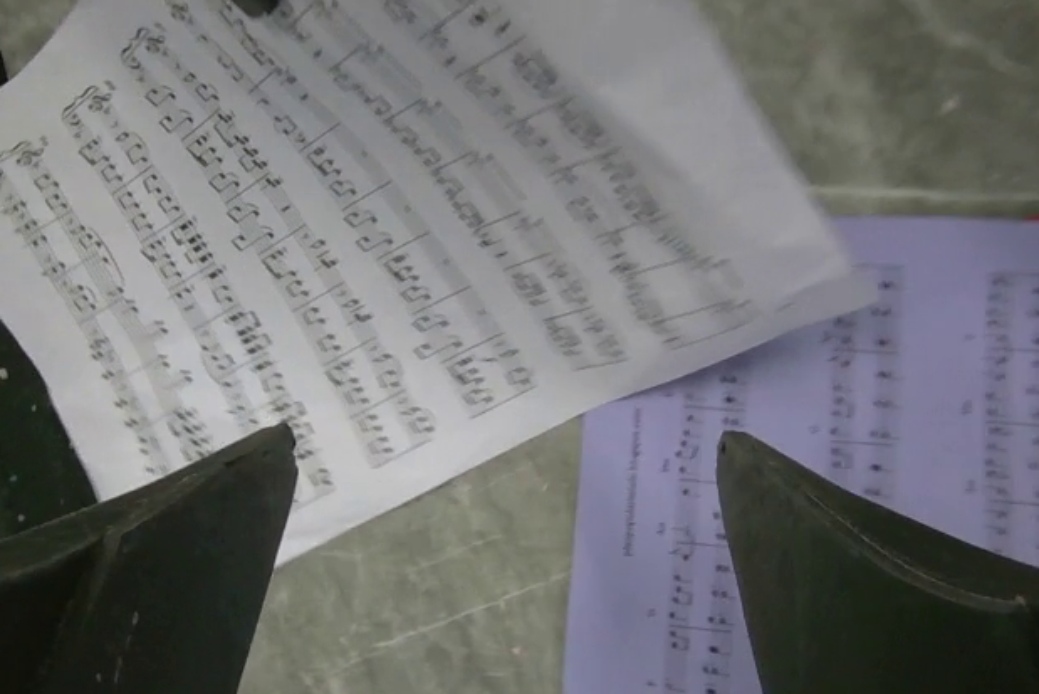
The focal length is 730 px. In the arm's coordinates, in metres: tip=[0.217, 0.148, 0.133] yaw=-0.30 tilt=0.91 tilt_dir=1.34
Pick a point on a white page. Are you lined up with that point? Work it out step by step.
White page: pixel (299, 219)
Where the gripper would land if lowered straight down: (542, 421)
Error right in the image ≈ -0.095 m
Error up in the image ≈ 0.077 m
Image right, in the arm's axes = (cos(yaw), sin(yaw)) = (cos(-0.30), sin(-0.30)) = (0.955, -0.296)
Image up, in the arm's axes = (-sin(yaw), cos(yaw)) = (0.296, 0.955)
Move = error right × image right + error up × image up = -0.095 × (0.955, -0.296) + 0.077 × (0.296, 0.955) = (-0.068, 0.102) m
Target = tip + move = (0.217, 0.148) + (-0.068, 0.102) = (0.149, 0.250) m
Distance to move = √((-0.068)² + 0.102²) = 0.123 m
Lined up (within 0.02 m)? 0.123 ≥ 0.02, so no
